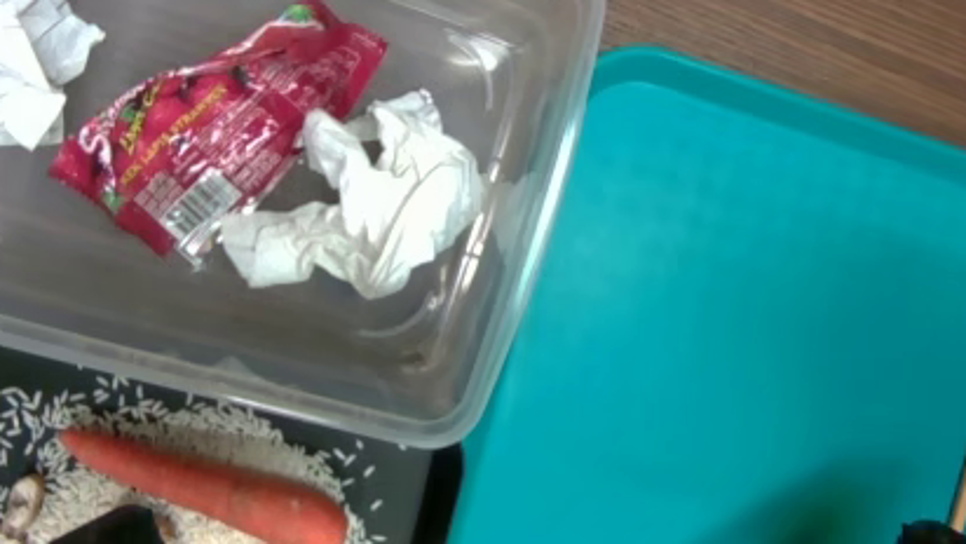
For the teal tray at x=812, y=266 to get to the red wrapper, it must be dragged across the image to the left.
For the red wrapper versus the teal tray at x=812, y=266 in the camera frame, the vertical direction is up.
